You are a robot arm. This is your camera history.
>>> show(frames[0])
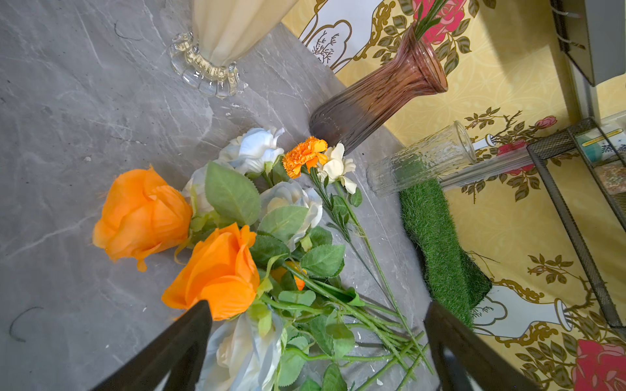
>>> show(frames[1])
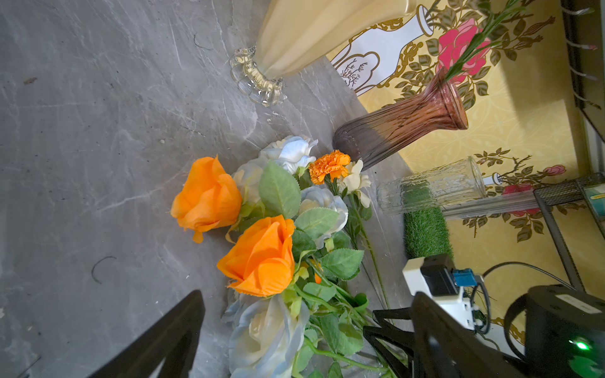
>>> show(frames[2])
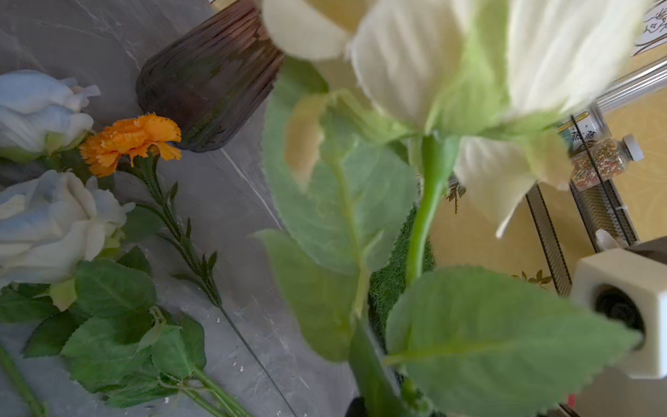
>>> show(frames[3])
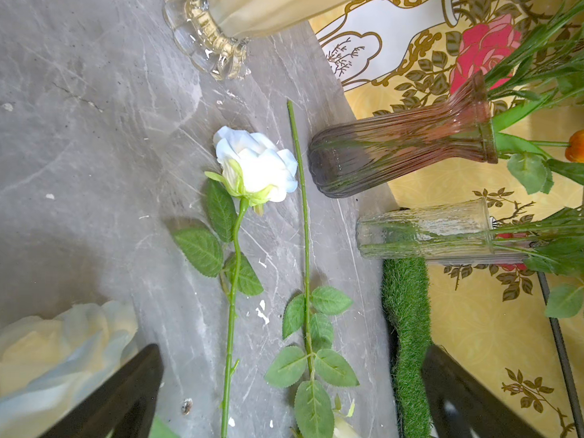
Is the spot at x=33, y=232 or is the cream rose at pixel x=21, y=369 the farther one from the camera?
spot at x=33, y=232
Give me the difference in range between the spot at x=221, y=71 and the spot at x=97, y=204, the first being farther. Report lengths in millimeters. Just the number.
92
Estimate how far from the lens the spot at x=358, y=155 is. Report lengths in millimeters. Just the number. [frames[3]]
358
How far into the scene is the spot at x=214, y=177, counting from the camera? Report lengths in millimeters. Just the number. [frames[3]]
243
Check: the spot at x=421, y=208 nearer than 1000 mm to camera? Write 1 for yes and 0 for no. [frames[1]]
1
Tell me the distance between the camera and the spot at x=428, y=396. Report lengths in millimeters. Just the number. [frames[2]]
72
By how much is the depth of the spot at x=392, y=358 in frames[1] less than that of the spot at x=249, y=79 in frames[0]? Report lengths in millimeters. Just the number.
102
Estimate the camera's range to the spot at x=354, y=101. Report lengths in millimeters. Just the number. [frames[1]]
578
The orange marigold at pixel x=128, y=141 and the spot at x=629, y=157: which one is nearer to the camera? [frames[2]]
orange marigold at pixel x=128, y=141
